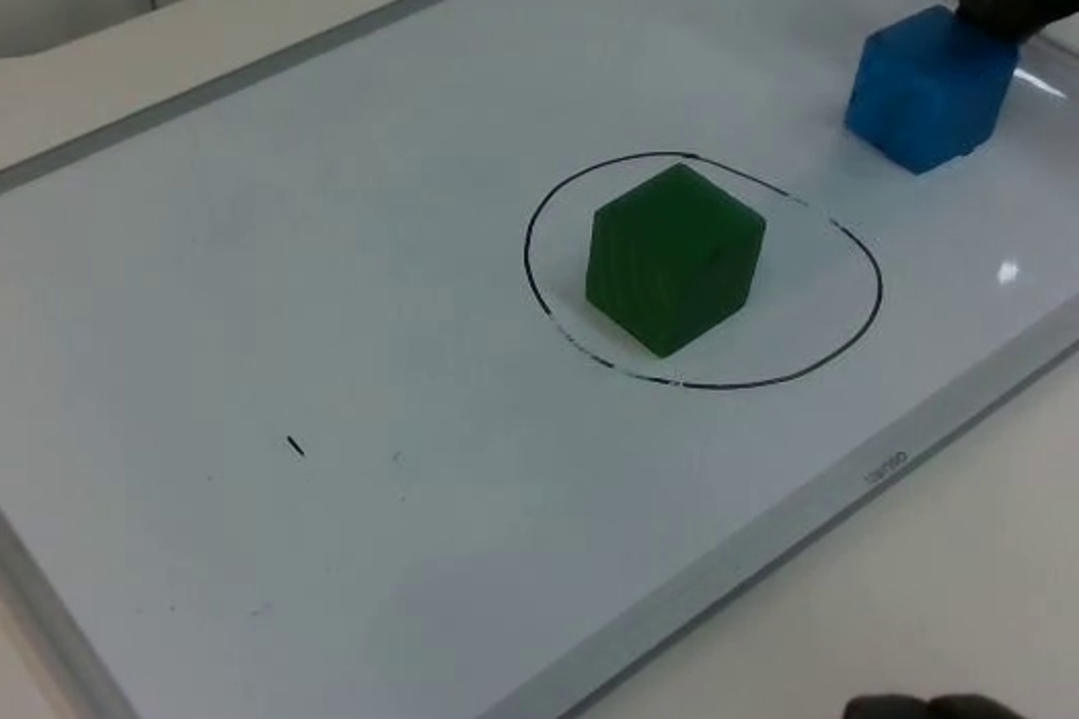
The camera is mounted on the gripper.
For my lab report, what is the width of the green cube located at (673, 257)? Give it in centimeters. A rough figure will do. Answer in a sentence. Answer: The physical width of the green cube located at (673, 257) comes out to 7cm.
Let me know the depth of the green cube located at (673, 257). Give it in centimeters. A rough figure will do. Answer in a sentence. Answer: The camera sees the green cube located at (673, 257) at a depth of 50cm.
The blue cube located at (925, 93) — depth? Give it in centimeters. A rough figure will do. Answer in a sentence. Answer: Along the camera's viewing axis, the blue cube located at (925, 93) is 57cm out.
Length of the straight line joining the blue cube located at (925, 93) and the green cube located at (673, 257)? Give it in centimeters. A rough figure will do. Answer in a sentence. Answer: The straight-line distance between the blue cube located at (925, 93) and the green cube located at (673, 257) is 17cm.
